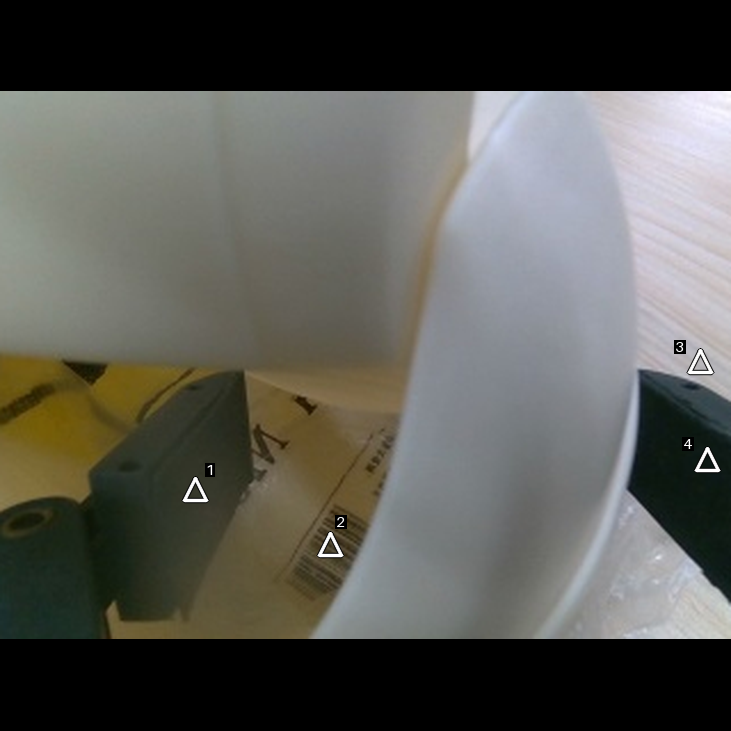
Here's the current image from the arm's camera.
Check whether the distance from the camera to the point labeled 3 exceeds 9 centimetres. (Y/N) Y
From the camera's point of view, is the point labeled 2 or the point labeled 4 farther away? The point labeled 2 is the farther one.
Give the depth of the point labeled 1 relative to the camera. Roughly 7.7 centimetres.
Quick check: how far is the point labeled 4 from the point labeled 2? Straight line: 15.0 centimetres.
